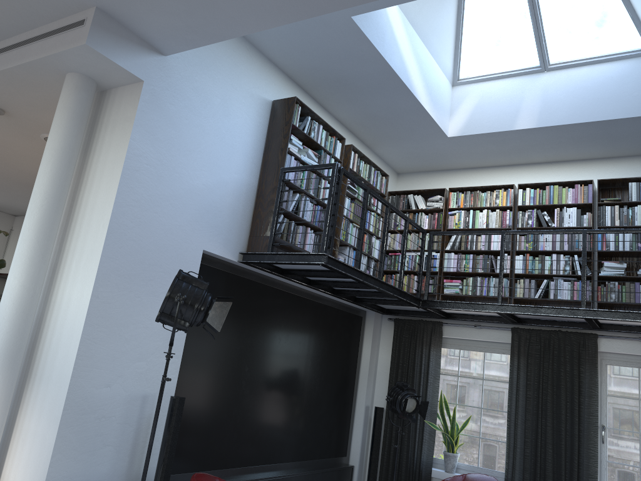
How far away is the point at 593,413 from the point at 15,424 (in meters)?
5.54

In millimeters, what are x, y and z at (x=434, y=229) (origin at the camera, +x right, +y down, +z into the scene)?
(1514, 150, 7392)

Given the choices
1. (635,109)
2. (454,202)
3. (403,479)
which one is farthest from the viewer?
(454,202)

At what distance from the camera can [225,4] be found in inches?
147

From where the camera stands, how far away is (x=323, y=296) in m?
6.64

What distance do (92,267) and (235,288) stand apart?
162cm

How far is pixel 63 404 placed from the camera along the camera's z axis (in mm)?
3682

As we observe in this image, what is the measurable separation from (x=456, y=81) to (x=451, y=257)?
224 cm

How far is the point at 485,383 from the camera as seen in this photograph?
6.89 meters

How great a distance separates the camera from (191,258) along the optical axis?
185 inches

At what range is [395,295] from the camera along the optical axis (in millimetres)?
5869

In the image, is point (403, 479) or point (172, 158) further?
point (403, 479)

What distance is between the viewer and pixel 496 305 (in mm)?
6044

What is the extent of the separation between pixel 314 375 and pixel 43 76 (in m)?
4.17

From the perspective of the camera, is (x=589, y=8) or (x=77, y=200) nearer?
(x=77, y=200)

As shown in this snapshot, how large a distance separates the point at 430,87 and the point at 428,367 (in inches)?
137

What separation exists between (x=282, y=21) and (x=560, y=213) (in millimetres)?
4388

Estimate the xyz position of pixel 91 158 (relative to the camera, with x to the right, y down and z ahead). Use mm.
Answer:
(-1804, -469, 4373)

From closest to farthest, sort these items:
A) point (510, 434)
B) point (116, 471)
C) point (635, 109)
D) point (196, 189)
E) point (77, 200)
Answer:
1. point (116, 471)
2. point (77, 200)
3. point (196, 189)
4. point (635, 109)
5. point (510, 434)

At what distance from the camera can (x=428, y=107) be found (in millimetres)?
6299

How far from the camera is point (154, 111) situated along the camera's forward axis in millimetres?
4395

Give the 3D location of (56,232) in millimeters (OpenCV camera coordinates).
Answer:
(-1968, 108, 4137)

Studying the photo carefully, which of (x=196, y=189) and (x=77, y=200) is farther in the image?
(x=196, y=189)
